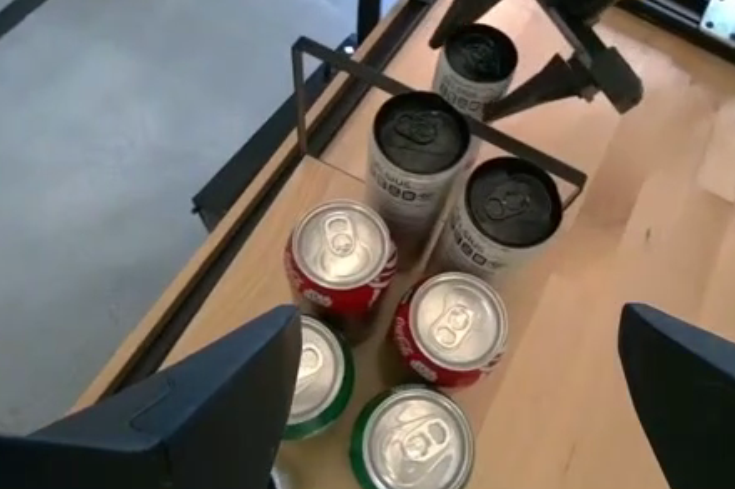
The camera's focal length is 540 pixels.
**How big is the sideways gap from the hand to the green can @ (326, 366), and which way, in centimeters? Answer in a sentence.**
In the left-right direction, the green can @ (326, 366) is displaced from the claw by 5.0 centimeters left.

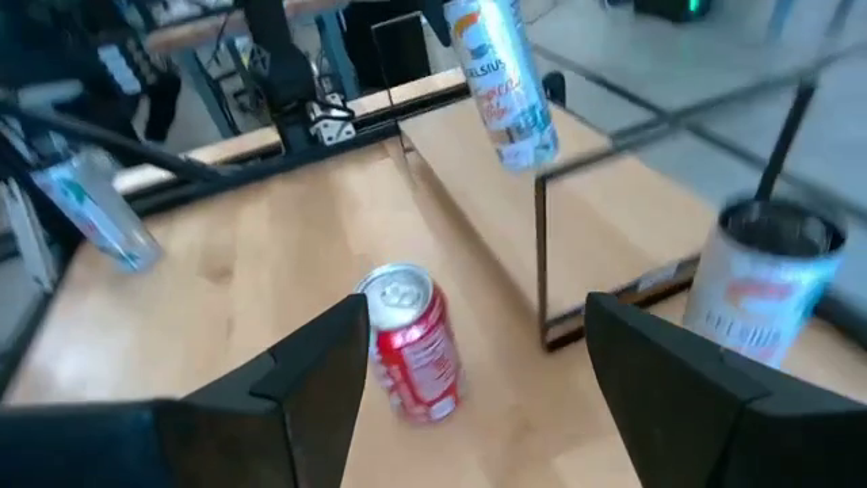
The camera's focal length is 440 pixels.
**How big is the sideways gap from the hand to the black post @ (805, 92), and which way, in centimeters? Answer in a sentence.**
In the left-right direction, the black post @ (805, 92) is displaced from the claw by 23.3 centimeters right.

